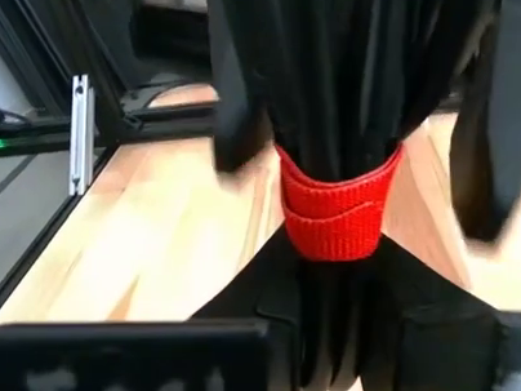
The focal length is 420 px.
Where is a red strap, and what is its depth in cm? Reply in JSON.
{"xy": [333, 210], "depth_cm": 7.2}
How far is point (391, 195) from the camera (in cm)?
40.6
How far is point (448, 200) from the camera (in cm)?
38.4
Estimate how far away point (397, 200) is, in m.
0.397
